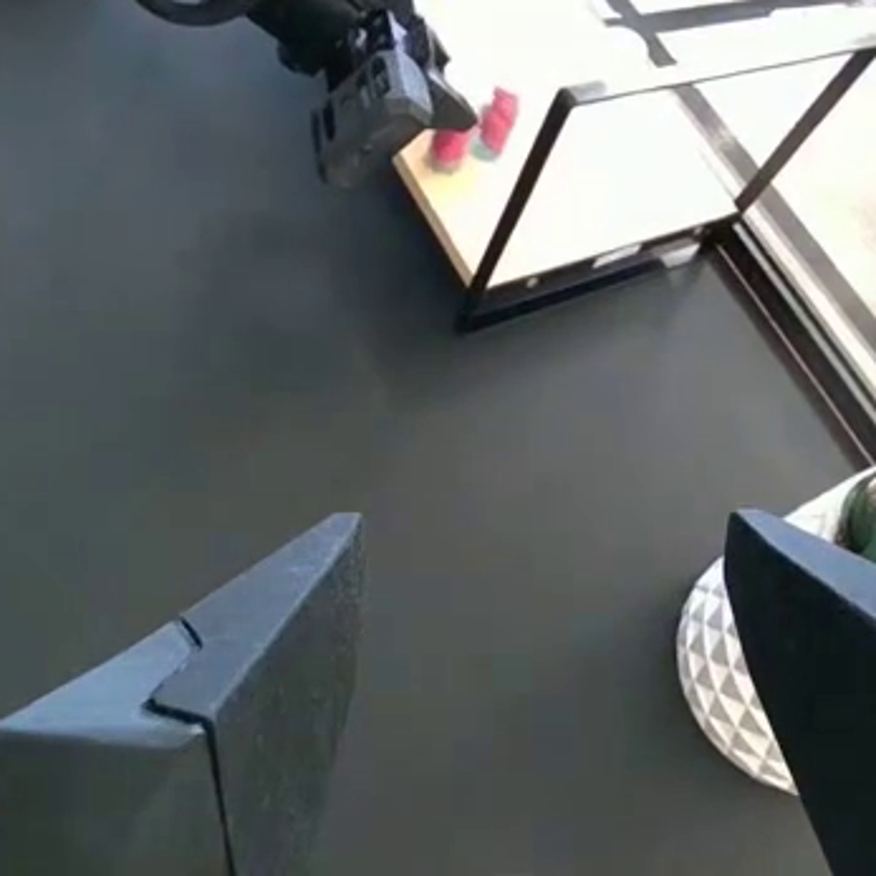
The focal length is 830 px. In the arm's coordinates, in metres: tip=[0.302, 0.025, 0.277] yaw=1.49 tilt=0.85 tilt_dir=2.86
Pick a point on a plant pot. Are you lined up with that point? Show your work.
Plant pot: at (720, 690)
Going straight down, the gripper lands at: (367, 755)
Gap right in the picture ~ 0.160 m
Gap up in the picture ~ 0.029 m
Picture right, in the arm's axes = (cos(yaw), sin(yaw)) = (cos(1.49), sin(1.49)) = (0.081, 0.997)
Picture up, in the arm's axes = (-sin(yaw), cos(yaw)) = (-0.997, 0.081)
Move = gap right * picture right + gap up * picture up = 0.160 * (0.081, 0.997) + 0.029 * (-0.997, 0.081) = (-0.016, 0.162) m
Target = tip + move = (0.302, 0.025) + (-0.016, 0.162) = (0.286, 0.187) m
Distance to move = sqrt((-0.016)**2 + 0.162**2) = 0.163 m
Lined up (within 0.02 m)? 0.163 >= 0.02, so no
